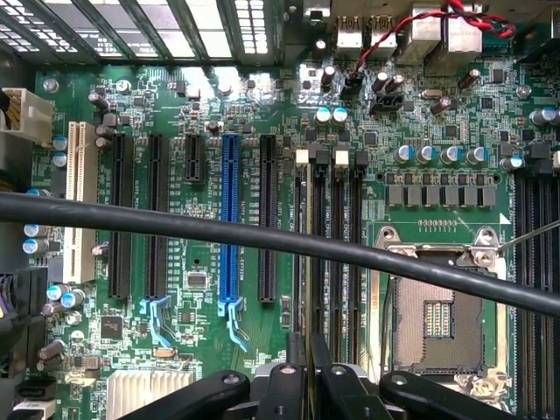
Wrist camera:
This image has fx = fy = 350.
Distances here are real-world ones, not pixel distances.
A straight line from the spot at pixel (377, 65) to the spot at pixel (262, 76) would be 6.7 centimetres long.
The distance between the lens and the spot at pixel (304, 174) is 18.8 centimetres.
In camera coordinates, the spot at pixel (184, 77) has a depth of 19.9 centimetres.
Looking through the camera, the spot at pixel (377, 65) is about 19.8 centimetres away.
The camera sees the spot at pixel (204, 334) at a depth of 19.3 centimetres.
The picture puts the spot at pixel (318, 113) at a depth of 18.8 centimetres.
